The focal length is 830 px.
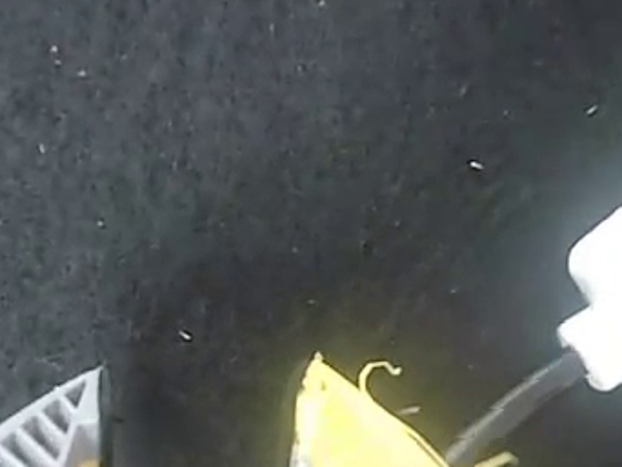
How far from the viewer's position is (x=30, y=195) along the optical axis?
0.122m

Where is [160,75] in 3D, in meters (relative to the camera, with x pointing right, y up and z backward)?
(-0.022, 0.024, -0.124)

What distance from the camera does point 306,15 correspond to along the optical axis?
127 mm

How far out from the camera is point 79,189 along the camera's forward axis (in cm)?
12.3

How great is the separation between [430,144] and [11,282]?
6.8 cm

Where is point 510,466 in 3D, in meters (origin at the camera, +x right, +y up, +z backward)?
(0.032, -0.038, -0.139)

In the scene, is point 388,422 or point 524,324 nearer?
point 388,422

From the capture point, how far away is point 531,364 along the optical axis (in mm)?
138

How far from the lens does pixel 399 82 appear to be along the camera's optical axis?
0.428ft

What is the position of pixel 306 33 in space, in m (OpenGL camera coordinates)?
(-0.001, 0.030, -0.127)

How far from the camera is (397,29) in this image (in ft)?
0.425

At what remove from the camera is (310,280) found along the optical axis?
0.131m

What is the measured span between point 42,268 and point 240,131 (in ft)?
0.122

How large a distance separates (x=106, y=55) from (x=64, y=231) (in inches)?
1.07

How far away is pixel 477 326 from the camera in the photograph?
136 millimetres

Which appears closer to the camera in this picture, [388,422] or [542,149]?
[388,422]

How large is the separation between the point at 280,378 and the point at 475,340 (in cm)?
3.1

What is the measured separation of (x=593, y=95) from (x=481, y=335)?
0.040 m

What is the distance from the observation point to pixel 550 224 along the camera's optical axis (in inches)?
5.37

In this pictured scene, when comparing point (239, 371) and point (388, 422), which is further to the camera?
point (239, 371)

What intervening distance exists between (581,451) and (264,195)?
0.066 metres
